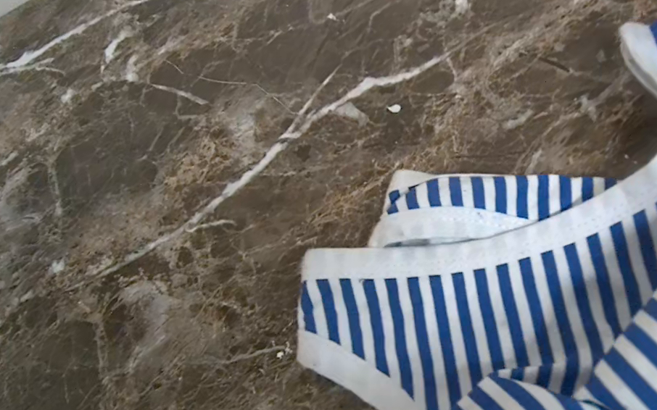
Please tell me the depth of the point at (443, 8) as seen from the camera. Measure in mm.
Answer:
Approx. 254 millimeters.
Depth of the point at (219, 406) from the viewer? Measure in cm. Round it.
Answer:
Approx. 22 centimeters.
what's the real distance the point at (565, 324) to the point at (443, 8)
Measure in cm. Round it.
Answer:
Approx. 17 centimeters.
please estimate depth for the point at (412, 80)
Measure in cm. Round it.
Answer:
Approx. 24 centimeters.
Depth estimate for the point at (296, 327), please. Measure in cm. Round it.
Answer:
Approx. 22 centimeters.
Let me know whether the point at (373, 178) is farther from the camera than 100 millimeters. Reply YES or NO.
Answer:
YES.
